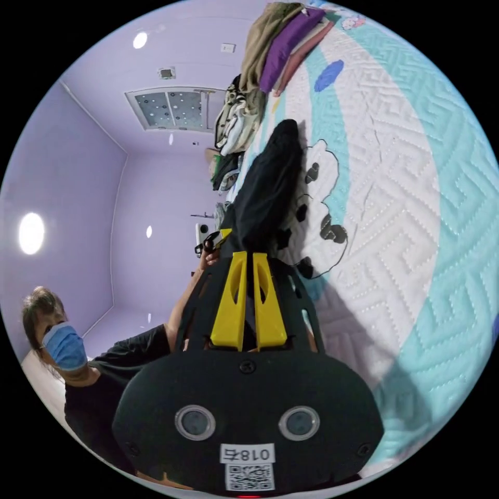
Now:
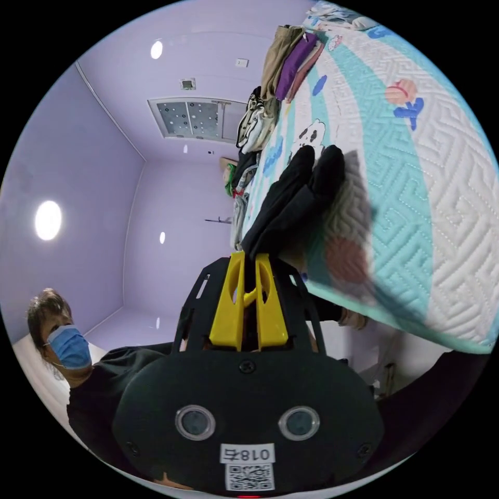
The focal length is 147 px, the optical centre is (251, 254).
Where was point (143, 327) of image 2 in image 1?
[135, 325]
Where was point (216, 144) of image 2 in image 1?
[201, 135]
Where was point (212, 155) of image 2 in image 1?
[197, 146]
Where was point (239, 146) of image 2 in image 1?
[218, 146]
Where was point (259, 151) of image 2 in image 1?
[241, 152]
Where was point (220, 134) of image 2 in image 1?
[205, 124]
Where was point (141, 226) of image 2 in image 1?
[125, 224]
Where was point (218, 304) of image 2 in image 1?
on the gripper
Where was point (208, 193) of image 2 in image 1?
[193, 187]
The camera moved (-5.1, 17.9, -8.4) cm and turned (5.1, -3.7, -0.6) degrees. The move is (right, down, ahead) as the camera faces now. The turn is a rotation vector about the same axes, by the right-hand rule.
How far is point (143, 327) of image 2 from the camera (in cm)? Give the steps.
In image 1: (135, 325)
Lens distortion: too large to triangulate
Estimated depth ~ 260.4 cm
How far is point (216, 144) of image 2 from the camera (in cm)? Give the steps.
In image 1: (201, 135)
Lens distortion: too large to triangulate
Estimated depth ~ 216.1 cm
